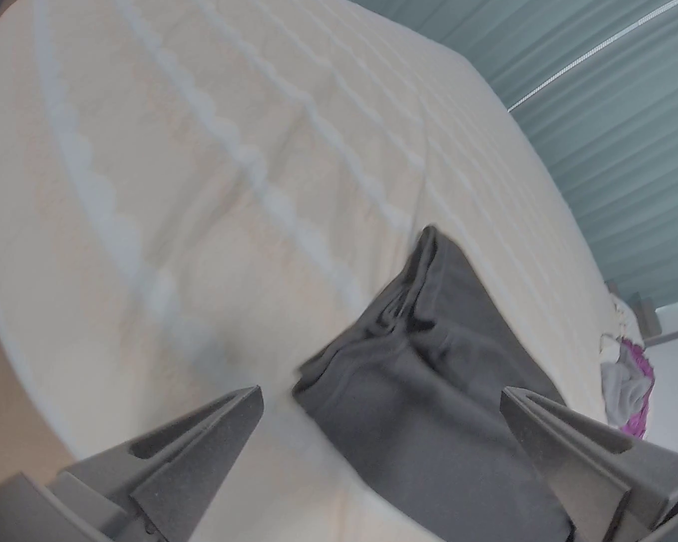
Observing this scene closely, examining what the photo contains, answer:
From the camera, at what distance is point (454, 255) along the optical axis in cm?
19.4

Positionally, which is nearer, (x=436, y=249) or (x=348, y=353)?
(x=348, y=353)

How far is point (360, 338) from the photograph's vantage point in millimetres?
139

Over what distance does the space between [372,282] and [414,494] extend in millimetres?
130

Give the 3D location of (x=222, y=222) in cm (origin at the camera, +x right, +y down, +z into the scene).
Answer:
(-5.9, -2.4, 12.6)

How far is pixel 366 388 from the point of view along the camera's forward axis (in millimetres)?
126

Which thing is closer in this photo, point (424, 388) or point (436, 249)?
point (424, 388)

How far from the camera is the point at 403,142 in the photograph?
0.245 meters

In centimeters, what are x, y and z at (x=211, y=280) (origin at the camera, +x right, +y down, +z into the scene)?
(-5.8, 0.4, 11.5)

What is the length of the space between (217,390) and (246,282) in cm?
5.0

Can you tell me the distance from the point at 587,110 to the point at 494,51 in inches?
23.95

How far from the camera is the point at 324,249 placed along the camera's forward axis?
0.152 m

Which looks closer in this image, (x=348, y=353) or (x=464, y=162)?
(x=348, y=353)

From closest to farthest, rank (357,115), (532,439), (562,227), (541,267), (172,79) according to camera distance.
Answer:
(532,439), (172,79), (357,115), (541,267), (562,227)

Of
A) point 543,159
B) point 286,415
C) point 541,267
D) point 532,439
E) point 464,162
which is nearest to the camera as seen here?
point 532,439

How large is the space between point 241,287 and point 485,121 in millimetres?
663

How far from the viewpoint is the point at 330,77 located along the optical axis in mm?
224

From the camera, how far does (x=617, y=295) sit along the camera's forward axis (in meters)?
1.077

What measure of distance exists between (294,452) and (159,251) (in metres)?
0.107

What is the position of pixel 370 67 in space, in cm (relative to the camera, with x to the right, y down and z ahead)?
(3.2, -26.5, 28.4)

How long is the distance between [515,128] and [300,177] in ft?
3.615

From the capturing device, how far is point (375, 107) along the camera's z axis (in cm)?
24.5

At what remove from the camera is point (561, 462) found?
4.5 cm
